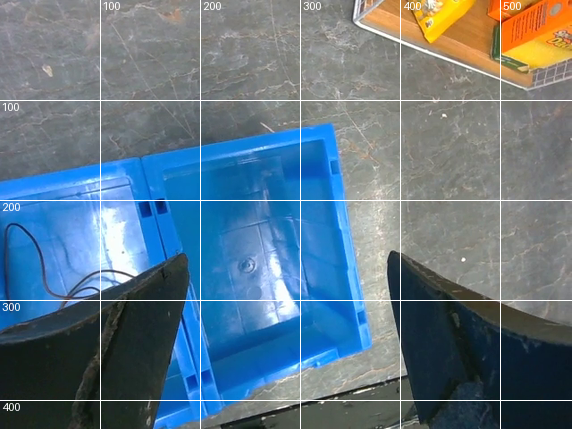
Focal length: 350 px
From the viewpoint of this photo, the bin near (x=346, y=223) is 12 inches away.
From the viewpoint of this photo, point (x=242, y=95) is 15 inches away.
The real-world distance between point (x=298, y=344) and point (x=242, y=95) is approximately 11 inches.
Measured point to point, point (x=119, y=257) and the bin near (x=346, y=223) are 9 inches apart.
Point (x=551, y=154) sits 22 inches from the camera.
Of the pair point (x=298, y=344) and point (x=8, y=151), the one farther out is point (x=298, y=344).
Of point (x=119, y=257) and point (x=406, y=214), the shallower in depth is point (x=119, y=257).
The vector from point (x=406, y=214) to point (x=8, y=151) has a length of 17 inches.
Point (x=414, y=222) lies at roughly 18 inches from the camera.
